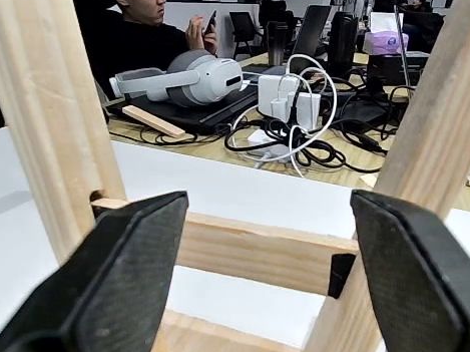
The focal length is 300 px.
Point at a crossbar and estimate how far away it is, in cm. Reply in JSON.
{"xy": [251, 250], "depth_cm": 13.5}
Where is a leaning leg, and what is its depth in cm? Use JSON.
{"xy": [445, 111], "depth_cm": 9.1}
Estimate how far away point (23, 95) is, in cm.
12.3
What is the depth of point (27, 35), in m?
0.120
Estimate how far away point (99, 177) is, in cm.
15.2
